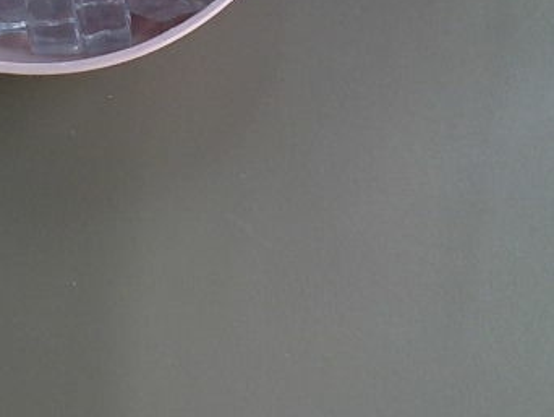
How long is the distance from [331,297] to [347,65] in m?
0.108

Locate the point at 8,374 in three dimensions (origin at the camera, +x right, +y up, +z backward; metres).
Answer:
(-0.125, -0.078, -0.341)

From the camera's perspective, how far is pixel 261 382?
0.352 meters

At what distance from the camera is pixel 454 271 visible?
359 mm

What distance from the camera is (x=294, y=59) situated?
0.350 metres

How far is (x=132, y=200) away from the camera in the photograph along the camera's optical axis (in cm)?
34.5

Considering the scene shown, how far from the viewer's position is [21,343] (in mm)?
342

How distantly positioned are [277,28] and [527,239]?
0.152 m

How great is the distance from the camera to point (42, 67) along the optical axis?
246mm

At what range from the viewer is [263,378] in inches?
13.88

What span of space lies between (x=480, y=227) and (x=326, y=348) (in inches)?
3.59

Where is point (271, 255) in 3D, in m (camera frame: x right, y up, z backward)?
(-0.003, -0.022, -0.351)

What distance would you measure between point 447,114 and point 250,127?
0.092 meters

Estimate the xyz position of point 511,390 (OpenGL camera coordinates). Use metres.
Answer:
(0.109, -0.085, -0.363)

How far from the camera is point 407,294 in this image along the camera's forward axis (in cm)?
35.8

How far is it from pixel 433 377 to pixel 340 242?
77 mm

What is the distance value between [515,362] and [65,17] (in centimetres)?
25.5

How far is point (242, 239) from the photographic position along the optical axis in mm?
350
